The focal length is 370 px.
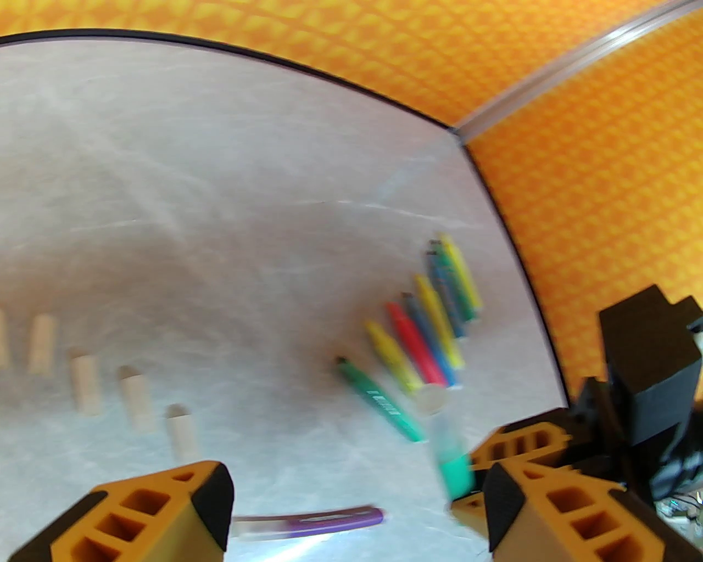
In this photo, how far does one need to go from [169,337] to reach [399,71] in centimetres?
57.7

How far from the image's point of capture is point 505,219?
78.2 centimetres

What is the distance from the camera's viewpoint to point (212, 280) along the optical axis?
0.27 m

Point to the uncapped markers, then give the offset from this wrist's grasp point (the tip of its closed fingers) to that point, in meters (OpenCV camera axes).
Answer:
[434, 329], offset (0.102, -0.006, 0.326)

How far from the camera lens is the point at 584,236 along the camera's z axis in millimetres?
660

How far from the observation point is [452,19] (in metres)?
0.45

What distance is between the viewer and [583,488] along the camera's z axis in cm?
6.4

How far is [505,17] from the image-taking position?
45.2 cm

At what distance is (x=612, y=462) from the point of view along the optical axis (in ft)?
0.42

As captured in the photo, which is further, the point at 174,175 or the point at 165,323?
the point at 174,175

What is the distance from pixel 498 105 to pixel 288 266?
699 millimetres

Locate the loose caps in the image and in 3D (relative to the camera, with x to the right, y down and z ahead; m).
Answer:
[84, 384], at (-0.164, 0.055, 0.176)

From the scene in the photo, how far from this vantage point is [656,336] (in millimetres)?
91

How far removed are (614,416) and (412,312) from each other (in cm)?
26.9

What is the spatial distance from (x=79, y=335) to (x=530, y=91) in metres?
0.89

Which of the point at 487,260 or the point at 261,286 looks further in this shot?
the point at 487,260

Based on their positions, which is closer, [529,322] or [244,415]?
[244,415]

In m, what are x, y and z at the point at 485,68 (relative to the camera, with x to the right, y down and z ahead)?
(0.273, -0.458, 0.596)

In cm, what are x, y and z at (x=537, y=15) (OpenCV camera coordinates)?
(34.6, -51.7, 44.6)
